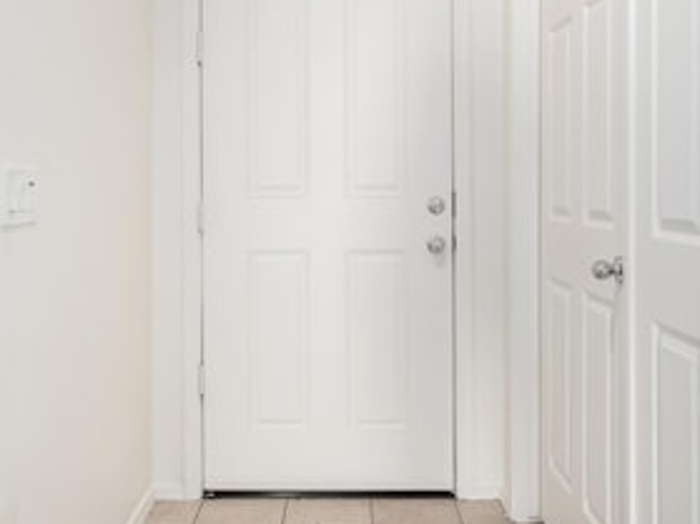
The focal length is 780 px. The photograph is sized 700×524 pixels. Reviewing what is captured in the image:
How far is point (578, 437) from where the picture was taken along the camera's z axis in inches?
82.8

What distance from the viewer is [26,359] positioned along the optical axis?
157 cm

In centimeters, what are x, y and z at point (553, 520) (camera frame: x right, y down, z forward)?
(59, 75, 238)

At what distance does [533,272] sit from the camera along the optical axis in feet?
7.95

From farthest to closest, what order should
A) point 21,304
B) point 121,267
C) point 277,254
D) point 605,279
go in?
point 277,254 → point 121,267 → point 605,279 → point 21,304

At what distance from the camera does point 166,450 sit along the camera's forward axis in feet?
8.90

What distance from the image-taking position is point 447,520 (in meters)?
2.57

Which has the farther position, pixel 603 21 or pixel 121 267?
pixel 121 267

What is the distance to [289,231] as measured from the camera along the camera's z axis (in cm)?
267

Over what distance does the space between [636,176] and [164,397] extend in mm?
1748

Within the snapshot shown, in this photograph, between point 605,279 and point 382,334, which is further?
point 382,334

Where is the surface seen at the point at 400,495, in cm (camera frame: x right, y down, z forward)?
(17, 79, 275)

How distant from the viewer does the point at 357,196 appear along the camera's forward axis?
2655 mm

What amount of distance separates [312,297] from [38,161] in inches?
48.8

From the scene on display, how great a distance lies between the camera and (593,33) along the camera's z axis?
188 centimetres

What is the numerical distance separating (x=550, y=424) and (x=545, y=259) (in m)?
0.48

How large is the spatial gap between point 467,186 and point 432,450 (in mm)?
907

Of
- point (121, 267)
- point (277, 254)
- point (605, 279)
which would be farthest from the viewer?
point (277, 254)

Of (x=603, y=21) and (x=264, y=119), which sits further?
(x=264, y=119)

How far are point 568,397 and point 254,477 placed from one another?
1147 mm

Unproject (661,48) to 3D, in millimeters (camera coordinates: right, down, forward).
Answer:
(597, -413, 1484)

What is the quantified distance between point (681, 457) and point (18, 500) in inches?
49.5

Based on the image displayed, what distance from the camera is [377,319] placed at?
2.70 meters
